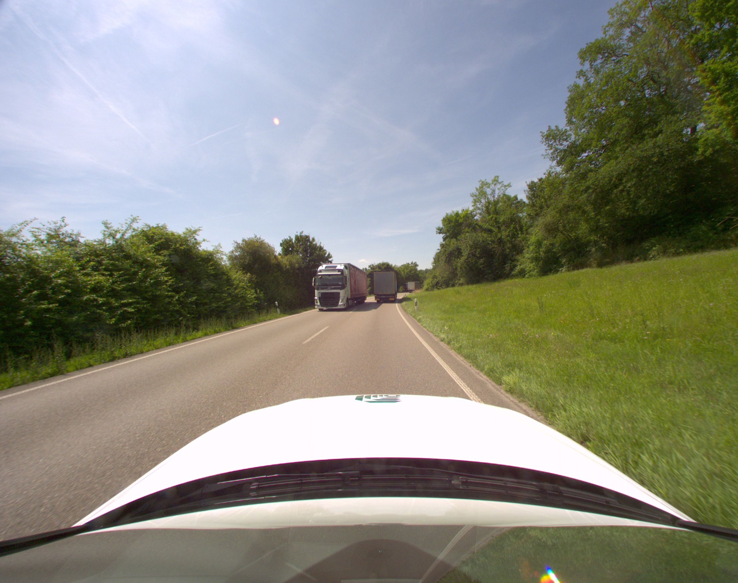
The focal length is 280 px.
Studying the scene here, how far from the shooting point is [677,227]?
18606 mm

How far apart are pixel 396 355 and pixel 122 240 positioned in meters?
11.1

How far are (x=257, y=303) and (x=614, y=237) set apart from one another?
28.5 meters

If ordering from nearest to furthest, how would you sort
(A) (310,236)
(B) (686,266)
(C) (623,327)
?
(C) (623,327) < (B) (686,266) < (A) (310,236)

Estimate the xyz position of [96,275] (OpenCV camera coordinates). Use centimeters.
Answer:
(-892, -47, 888)

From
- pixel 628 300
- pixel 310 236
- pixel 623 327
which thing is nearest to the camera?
pixel 623 327

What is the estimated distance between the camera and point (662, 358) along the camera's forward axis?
15.1 ft

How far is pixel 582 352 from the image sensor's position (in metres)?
5.72

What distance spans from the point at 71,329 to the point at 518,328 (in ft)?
42.3

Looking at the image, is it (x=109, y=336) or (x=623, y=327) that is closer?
(x=623, y=327)

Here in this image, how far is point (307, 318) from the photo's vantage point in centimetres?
1645

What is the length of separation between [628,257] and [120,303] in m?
29.8

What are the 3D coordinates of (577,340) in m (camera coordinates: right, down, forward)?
(4.74, 1.17, 6.43)

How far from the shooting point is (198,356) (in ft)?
22.4

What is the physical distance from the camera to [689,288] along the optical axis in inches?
291

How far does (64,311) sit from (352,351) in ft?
25.9

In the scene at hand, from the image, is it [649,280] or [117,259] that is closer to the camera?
[649,280]

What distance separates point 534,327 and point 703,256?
44.2 ft

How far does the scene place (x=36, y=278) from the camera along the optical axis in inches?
294

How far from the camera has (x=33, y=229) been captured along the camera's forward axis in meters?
8.74

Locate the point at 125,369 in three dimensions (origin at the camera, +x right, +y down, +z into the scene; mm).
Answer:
(-5164, 1639, 5731)

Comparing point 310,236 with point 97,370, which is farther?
point 310,236

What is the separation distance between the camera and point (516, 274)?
32.4m
